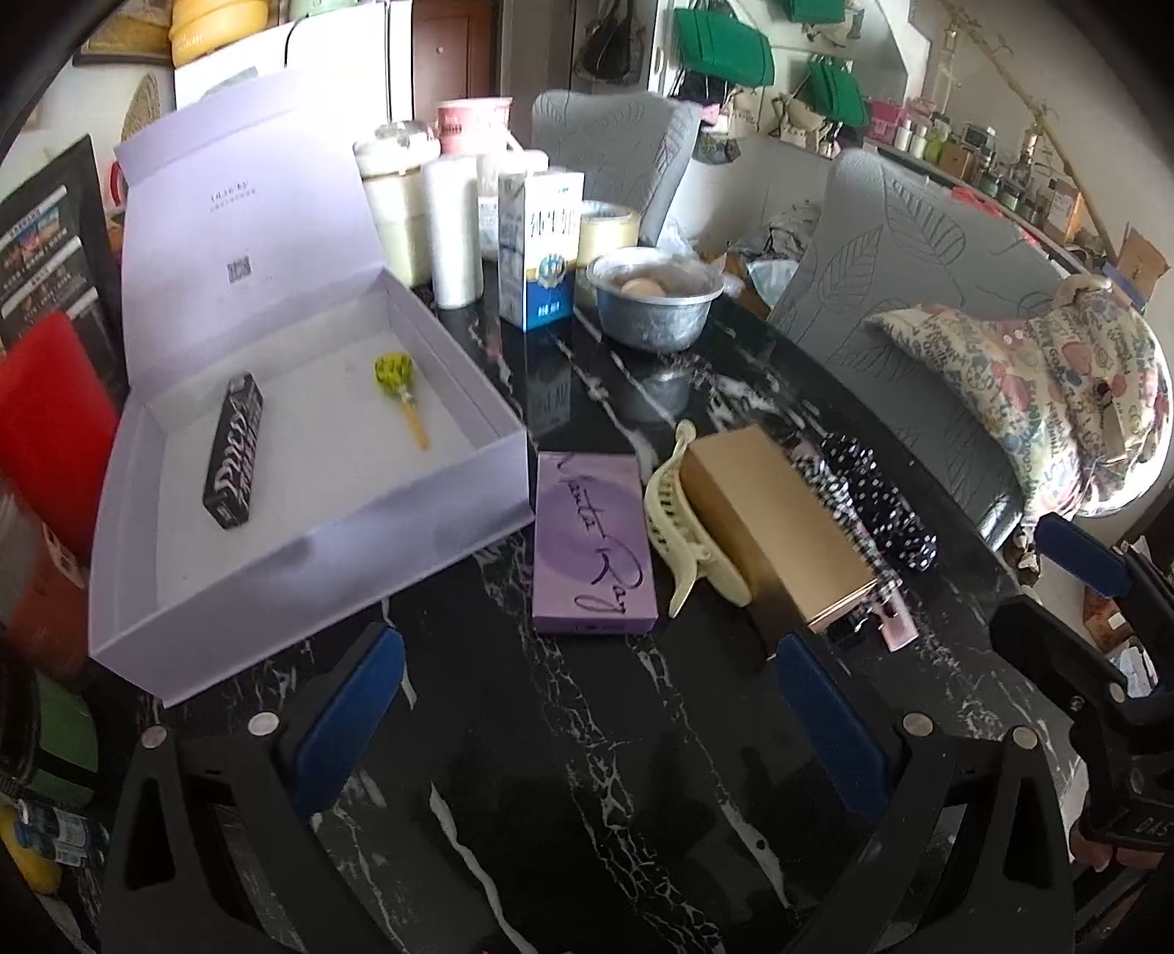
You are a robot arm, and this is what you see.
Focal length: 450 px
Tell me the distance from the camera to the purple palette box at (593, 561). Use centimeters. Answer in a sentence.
The photo places the purple palette box at (593, 561) at a depth of 18.7 centimetres.
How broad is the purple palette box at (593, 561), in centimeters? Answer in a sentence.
The purple palette box at (593, 561) is approximately 4.9 centimetres in width.
